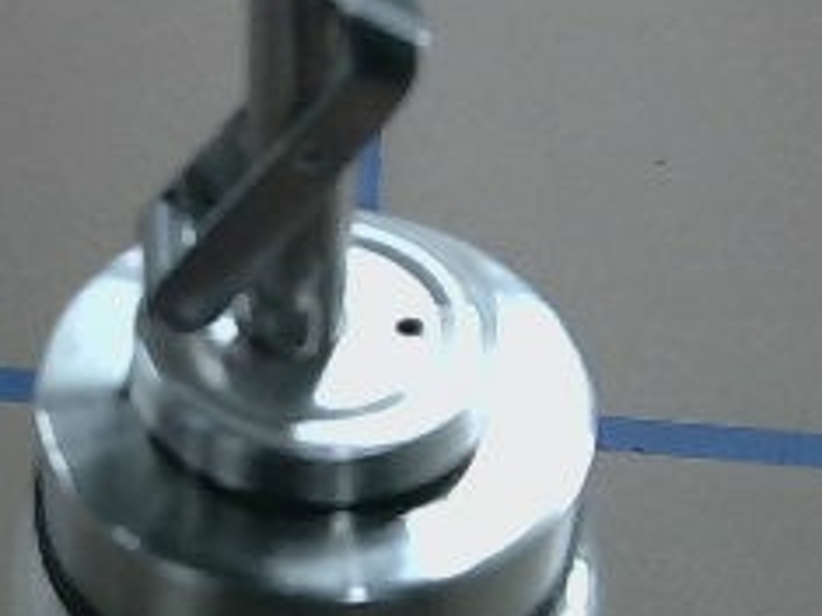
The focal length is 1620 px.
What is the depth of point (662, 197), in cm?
42.9
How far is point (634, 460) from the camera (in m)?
0.363
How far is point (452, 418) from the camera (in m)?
0.138
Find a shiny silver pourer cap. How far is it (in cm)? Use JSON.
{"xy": [320, 425], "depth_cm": 13.5}
